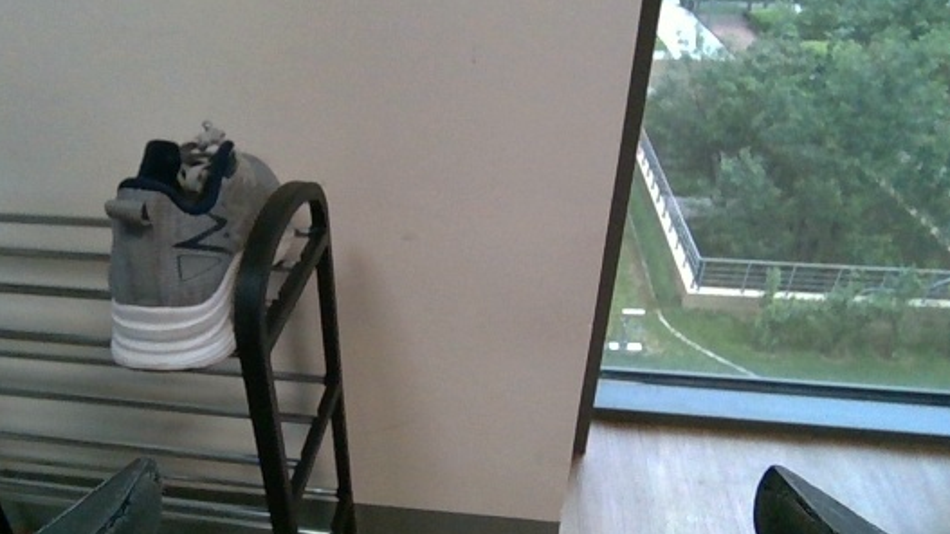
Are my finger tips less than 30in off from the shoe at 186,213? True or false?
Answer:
True
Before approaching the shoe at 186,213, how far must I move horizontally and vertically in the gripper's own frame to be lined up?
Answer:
5.5in left, 3.6in down
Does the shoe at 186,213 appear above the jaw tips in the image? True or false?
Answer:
True
